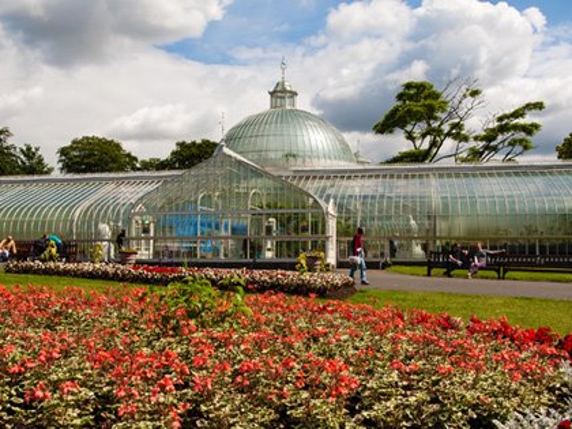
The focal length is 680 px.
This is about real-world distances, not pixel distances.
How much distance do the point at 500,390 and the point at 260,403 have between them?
214 centimetres

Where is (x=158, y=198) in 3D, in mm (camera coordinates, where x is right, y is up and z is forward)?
(-5811, 748, 30904)

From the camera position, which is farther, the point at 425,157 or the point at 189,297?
the point at 425,157

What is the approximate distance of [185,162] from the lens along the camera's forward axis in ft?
238

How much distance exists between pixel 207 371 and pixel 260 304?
14.6 ft

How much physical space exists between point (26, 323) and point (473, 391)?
5936 millimetres

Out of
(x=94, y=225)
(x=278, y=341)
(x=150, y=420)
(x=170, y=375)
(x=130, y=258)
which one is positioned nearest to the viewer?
(x=150, y=420)

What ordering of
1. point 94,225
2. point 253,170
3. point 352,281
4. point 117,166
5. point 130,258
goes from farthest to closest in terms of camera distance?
point 117,166, point 94,225, point 253,170, point 130,258, point 352,281

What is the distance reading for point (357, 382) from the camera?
5662 millimetres

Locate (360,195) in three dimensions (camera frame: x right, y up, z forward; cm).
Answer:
(434, 112, 3946)

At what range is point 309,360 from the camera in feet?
21.1

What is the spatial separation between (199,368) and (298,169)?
40.2m

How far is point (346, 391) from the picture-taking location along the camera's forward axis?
17.9 ft

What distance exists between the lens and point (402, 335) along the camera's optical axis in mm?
7760

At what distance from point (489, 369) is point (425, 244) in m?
31.2

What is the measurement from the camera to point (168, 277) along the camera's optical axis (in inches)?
717

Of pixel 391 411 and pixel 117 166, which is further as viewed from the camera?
pixel 117 166

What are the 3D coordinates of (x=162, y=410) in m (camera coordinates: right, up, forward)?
(-0.95, -1.51, 5.22)

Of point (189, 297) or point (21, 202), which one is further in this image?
point (21, 202)

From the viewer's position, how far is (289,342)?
289 inches

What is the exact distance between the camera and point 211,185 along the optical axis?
30582mm

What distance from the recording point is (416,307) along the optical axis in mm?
14223

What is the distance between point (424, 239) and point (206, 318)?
29887mm
